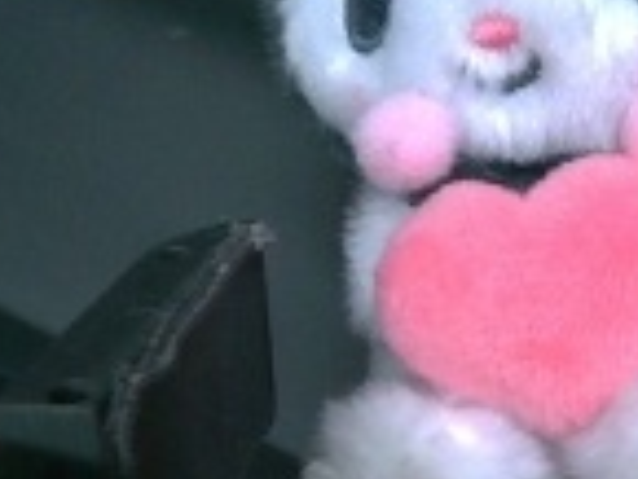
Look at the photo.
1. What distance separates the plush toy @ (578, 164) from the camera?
8.7 centimetres
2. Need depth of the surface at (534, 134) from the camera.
9.2 centimetres
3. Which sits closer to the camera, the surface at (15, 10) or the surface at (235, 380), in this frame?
the surface at (235, 380)
